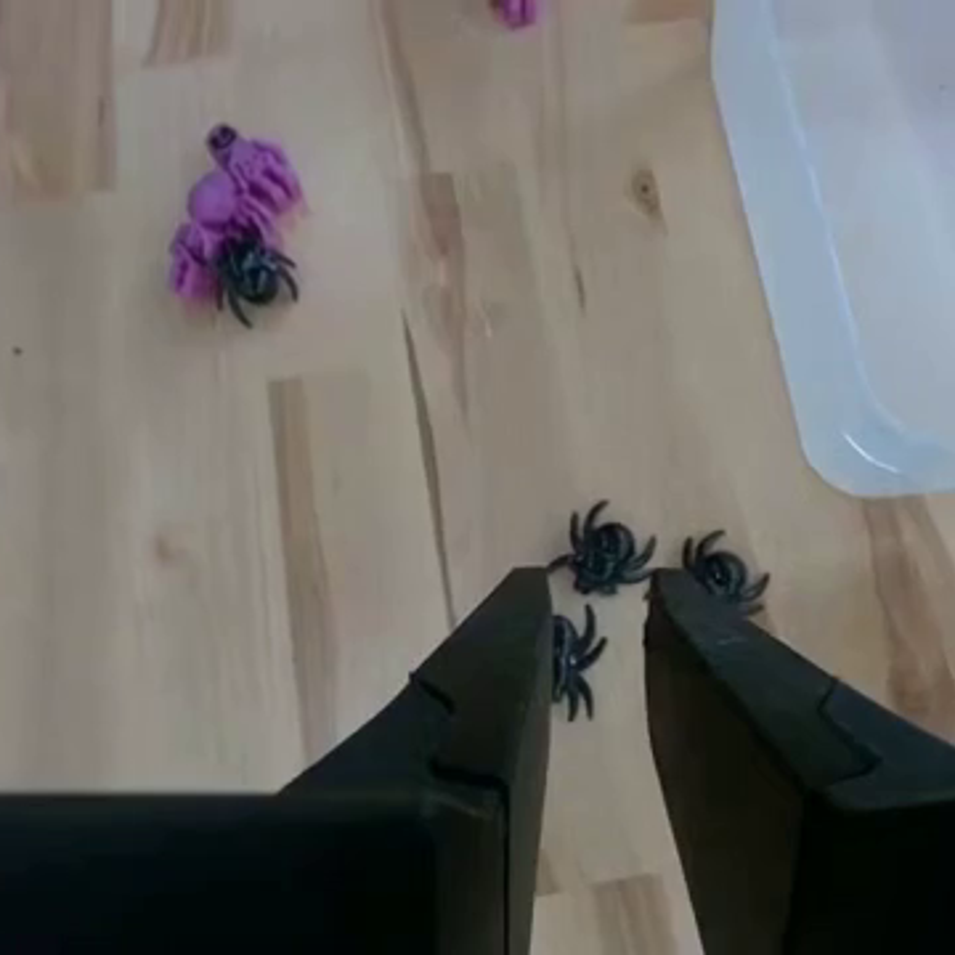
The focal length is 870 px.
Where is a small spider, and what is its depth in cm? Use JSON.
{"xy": [255, 269], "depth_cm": 26.1}
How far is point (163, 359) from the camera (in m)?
0.265
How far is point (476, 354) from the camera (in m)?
0.263
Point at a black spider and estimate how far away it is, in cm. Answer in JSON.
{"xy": [603, 558], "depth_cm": 24.1}
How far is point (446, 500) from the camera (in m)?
0.249
